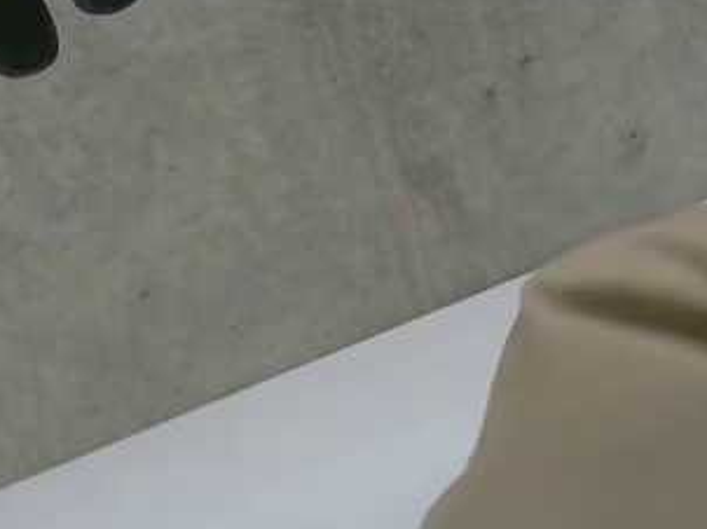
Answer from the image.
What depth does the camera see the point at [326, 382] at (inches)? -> 27.8 in
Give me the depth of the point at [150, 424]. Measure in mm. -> 723 mm
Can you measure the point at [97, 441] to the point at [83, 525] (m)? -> 0.105 m
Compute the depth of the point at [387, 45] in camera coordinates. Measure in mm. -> 713 mm
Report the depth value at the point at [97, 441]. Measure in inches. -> 28.2 in
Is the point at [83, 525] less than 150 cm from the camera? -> yes
